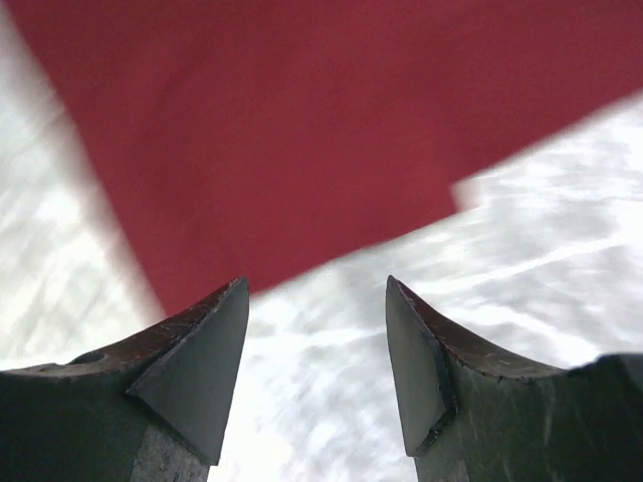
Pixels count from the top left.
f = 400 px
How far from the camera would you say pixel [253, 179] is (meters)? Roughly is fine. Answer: 0.23 m or so.
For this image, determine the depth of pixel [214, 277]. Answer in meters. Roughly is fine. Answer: Its depth is about 0.24 m.
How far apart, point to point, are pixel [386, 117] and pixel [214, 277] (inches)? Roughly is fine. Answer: Straight line: 5 in.
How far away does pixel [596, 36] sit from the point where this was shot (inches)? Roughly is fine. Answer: Its depth is about 8 in.
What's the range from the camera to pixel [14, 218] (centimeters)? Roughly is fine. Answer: Pixel [14, 218] sits about 23 cm away.
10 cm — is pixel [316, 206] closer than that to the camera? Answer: no
